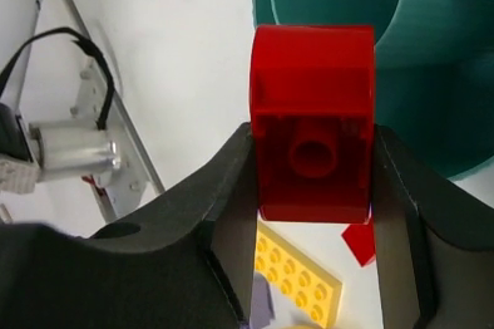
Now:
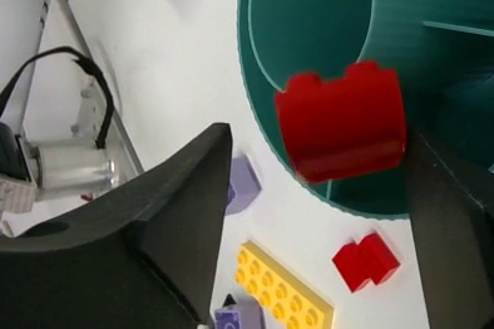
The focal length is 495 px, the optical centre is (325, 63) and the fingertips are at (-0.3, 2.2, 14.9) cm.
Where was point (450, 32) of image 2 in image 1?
[476, 0]
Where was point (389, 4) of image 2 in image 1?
out of view
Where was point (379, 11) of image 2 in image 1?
out of view
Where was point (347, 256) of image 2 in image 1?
[357, 231]
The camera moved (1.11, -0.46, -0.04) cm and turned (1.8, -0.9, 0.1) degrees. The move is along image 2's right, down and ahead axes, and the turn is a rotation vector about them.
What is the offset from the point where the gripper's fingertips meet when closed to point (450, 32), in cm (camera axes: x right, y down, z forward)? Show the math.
Same point in image 1: (476, 0)
Lens distortion: small
Without the rotation = (476, 0) rotated by (-1.8, 0.9, -0.1) degrees = (484, 15)
Shift in x = 484 - 450 = 34 px
Pixels from centre = 484 - 325 = 159 px
Depth = (focal length * move right - pixels from centre * move ahead) / shift = (495 * 1.11 - 159 * (-0.04)) / 34 = (549.45 - (-6.36)) / 34 = 555.81 / 34 = 16.3 cm
Right of the camera = (x - centre x) * depth / focal length = (450 - 325) * 16.3 / 495 = 4.1 cm
Down from the camera = (y - centre y) * depth / focal length = (32 - 63) * 16.3 / 495 = -1.0 cm
From the fingertips = (right, down, depth) - fingertips = (4.1, -1.0, 16.3) - (-0.3, 2.2, 14.9) = (4.4, -3.2, 1.4) cm
Is that point where the fingertips would close? no
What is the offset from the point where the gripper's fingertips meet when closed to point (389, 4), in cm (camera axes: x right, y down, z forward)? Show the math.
Same point in image 1: out of view, so can't triangulate
Depth by eye ~ 14.6 cm
Right of the camera = (x - centre x) * depth / focal length = (389 - 325) * 14.6 / 495 = 1.9 cm
Down from the camera = (y - centre y) * depth / focal length = (4 - 63) * 14.6 / 495 = -1.7 cm
From the fingertips = (right, down, depth) - fingertips = (1.9, -1.7, 14.6) - (-0.3, 2.2, 14.9) = (2.2, -3.9, -0.3) cm
Is that point where the fingertips would close? no
